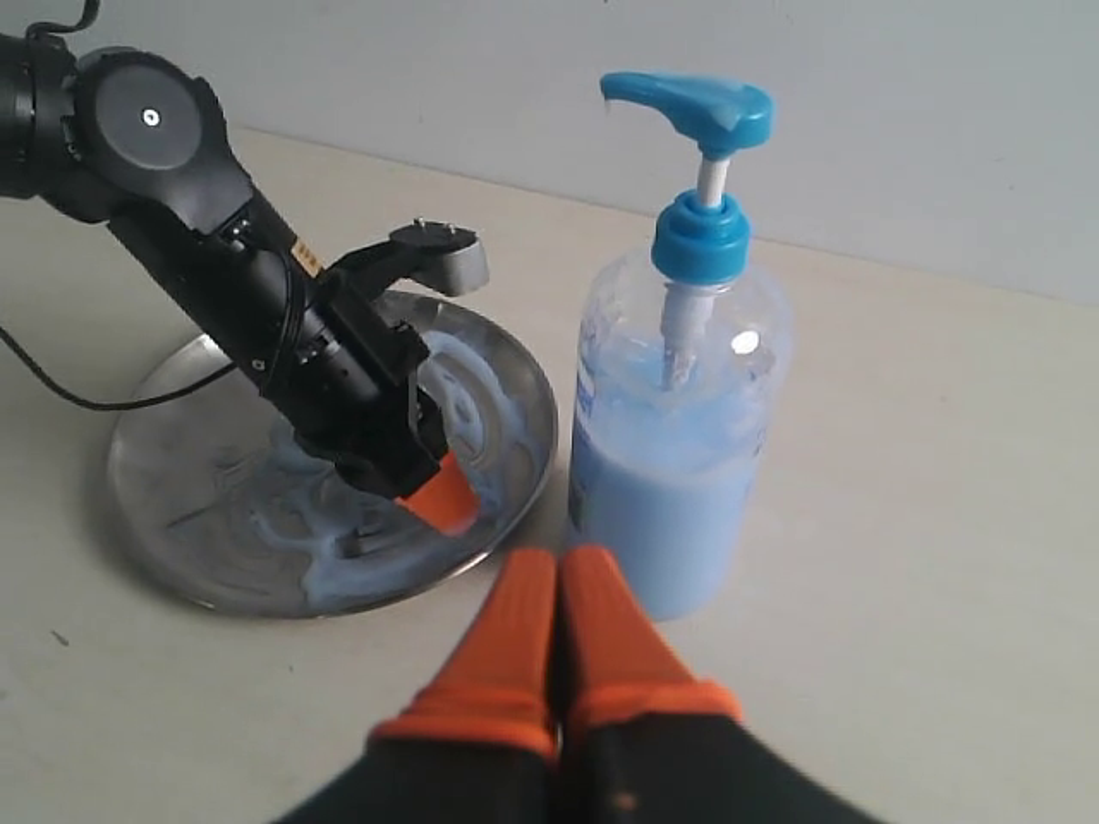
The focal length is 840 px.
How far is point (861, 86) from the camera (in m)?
0.57
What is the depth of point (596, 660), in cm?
8.7
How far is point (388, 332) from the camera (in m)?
0.39
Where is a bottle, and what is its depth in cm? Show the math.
Pixel: (684, 330)
Opposite edges: (579, 340), (789, 358)
Apparent span = sqrt((789 - 579)**2 + (358 - 340)**2) = 211 px
Actual span ~ 8.5 cm
Depth = focal length * actual span / apparent span = 840 * 8.5 / 211 = 33.8 cm
